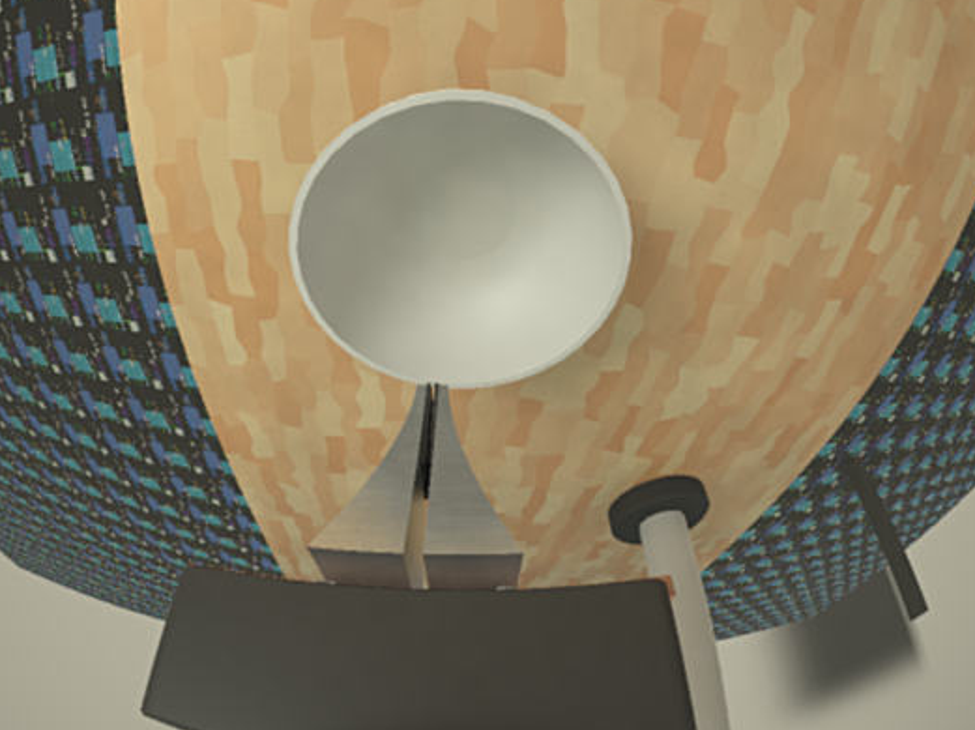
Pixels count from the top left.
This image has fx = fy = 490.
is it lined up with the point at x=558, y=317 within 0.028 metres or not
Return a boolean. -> False
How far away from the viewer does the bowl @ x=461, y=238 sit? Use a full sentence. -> From the viewpoint of this photo, the bowl @ x=461, y=238 is 0.221 metres away.
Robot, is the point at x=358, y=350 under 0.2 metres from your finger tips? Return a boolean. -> True
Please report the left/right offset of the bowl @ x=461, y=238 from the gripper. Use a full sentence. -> In the left-right direction, the bowl @ x=461, y=238 is displaced from the claw by 0.007 metres right.
